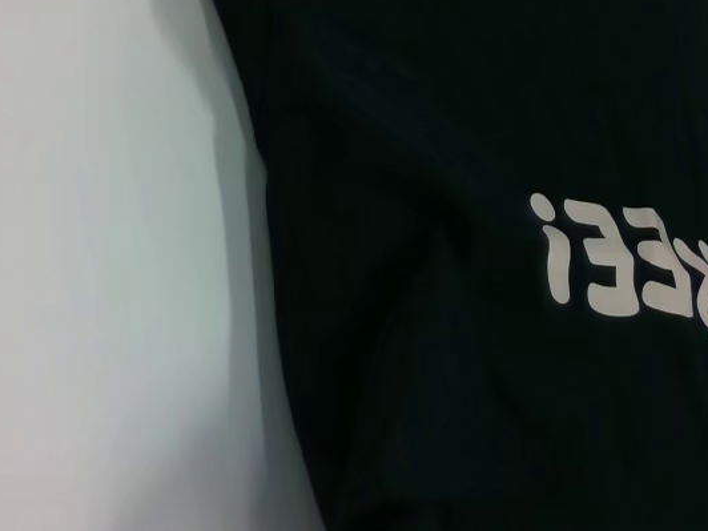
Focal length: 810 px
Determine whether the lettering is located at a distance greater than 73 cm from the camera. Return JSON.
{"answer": false}
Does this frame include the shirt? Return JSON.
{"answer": true}
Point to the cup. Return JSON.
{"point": null}
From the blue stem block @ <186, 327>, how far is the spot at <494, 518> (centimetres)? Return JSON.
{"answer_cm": null}
